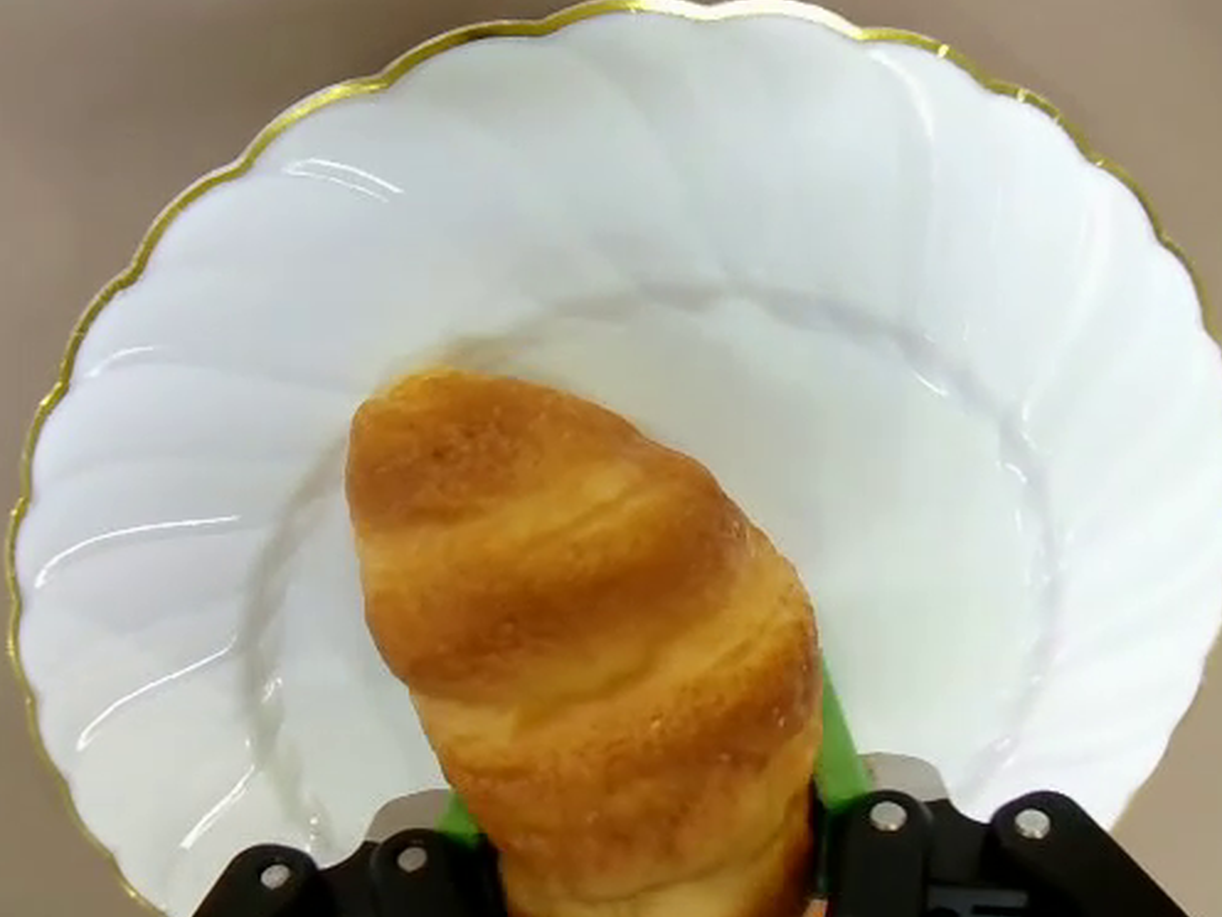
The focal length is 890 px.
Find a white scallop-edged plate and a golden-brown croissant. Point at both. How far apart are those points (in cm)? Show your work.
White scallop-edged plate: at (981, 361), depth ≈ 12.3 cm
Golden-brown croissant: at (599, 708), depth ≈ 10.3 cm
Difference in the image plane ≈ 7.2 cm
Depth difference = 12.3 − 10.3 = 2.0 cm
Distance = √(difference in the image plane² + depth difference²) = √(7.2² + 2.0²) = 7.5 cm
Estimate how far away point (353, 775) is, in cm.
14.9
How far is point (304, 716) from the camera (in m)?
0.14
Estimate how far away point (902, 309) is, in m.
0.12
